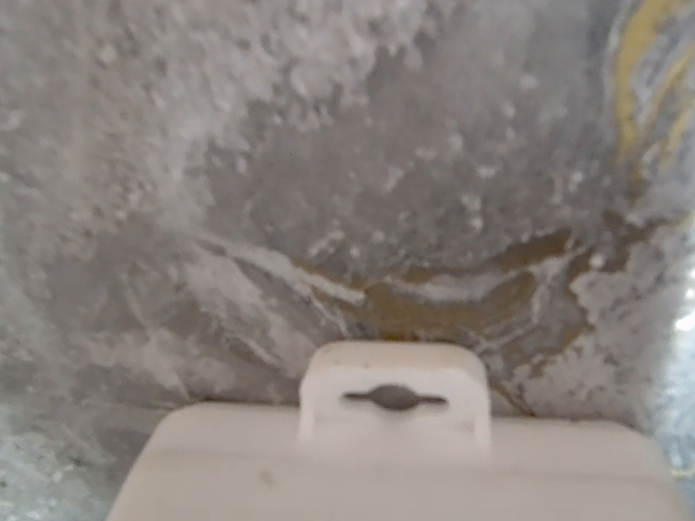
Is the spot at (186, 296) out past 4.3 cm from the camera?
Yep
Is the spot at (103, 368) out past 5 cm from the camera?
Yep
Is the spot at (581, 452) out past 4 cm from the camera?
Yep
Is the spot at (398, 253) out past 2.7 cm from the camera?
Yep
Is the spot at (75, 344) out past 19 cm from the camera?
Nope
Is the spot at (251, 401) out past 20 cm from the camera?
Nope
